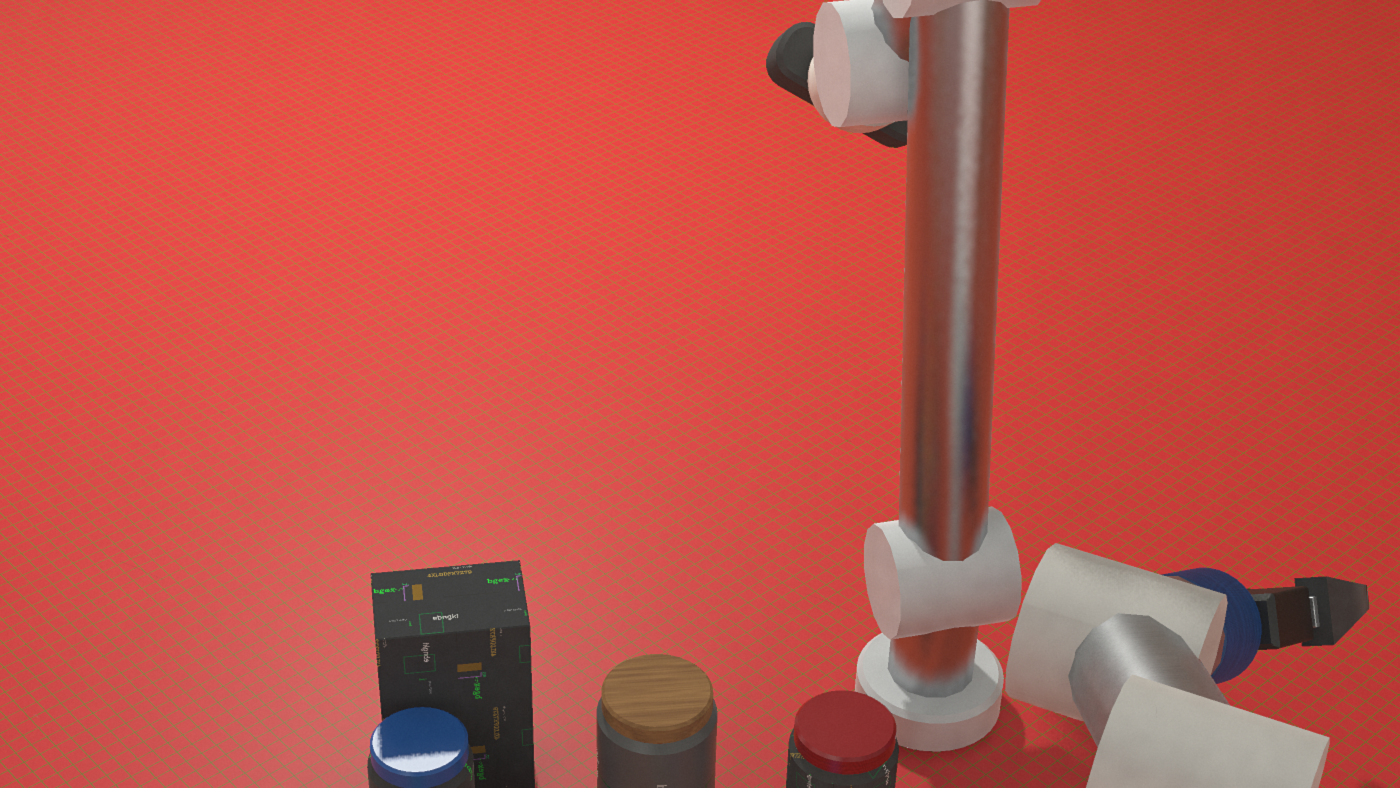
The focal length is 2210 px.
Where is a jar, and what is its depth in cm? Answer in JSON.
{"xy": [656, 725], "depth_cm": 141.0}
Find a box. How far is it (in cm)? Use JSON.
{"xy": [462, 658], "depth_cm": 144.2}
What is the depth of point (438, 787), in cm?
141.1
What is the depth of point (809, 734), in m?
1.42
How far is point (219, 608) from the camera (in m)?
1.69
